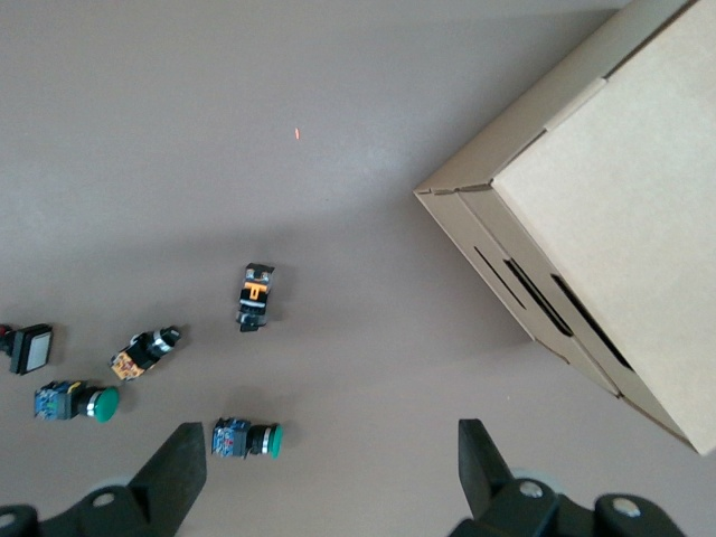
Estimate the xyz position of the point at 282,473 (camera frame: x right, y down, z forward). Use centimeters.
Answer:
(-9.9, 25.9, 54.8)

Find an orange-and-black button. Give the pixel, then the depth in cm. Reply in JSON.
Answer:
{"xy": [255, 297], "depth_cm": 47.6}

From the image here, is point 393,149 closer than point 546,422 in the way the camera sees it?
Yes

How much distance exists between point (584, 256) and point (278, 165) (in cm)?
33.9

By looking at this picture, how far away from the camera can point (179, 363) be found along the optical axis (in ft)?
1.690

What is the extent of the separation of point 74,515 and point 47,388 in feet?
1.595

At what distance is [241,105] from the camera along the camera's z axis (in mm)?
475

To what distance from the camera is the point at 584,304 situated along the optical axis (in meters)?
0.274

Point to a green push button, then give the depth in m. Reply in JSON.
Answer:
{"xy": [248, 439], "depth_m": 0.514}

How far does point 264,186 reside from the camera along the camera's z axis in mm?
490

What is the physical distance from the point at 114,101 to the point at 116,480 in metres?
0.451

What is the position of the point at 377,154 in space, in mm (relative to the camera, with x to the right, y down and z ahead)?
(19, -131, 494)

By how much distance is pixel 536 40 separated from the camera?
48.7 cm

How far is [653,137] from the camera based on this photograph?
0.256 m

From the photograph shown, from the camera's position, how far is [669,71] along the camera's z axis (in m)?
0.251

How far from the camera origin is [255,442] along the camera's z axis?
0.513 m

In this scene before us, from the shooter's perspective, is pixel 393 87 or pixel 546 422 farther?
pixel 546 422

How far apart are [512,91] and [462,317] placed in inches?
10.65

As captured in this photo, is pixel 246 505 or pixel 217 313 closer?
pixel 217 313
